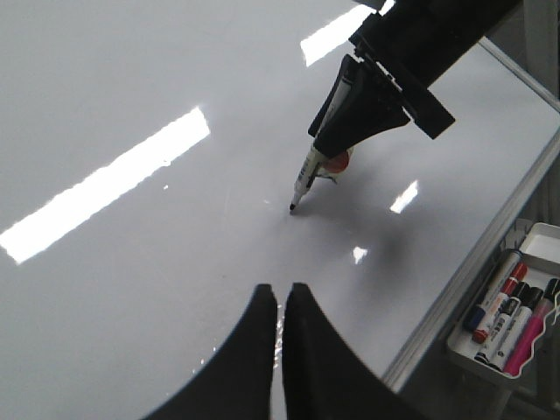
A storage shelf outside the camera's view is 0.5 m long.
Q: Give me the range from the camera to the board located at <132, 105>. Measure in centimetres.
A: 41 centimeters
Q: Check whether the white tray located at <544, 241> lies at a greater depth than the spot at <131, 71>. (yes/no)
A: Yes
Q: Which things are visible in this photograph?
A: A glossy white surface, a marker-like object held by something black, a small reddish round object, a light-coloured container of several pens or markers, and dark gripper jaws are visible.
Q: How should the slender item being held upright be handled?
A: Hold it gently but firmly, minding its tip.
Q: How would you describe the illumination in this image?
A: Bright, with strong glare.
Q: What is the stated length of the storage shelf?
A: It is 0.5 m.
